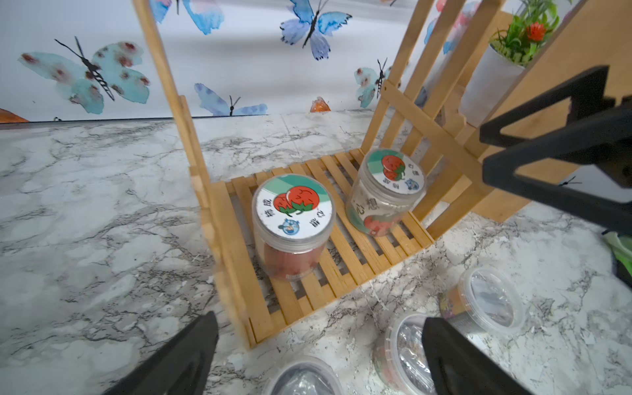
Question: By how much, and which way, is the jar at <293, 203> off to the side of the gripper? In inches, please.
Answer: 1.0 to the left

Question: find the forward offset of the jar at <293, 203> from the fingertips along the gripper's pointing direction
In inches, please. Leave out the unit.
Answer: 5.2

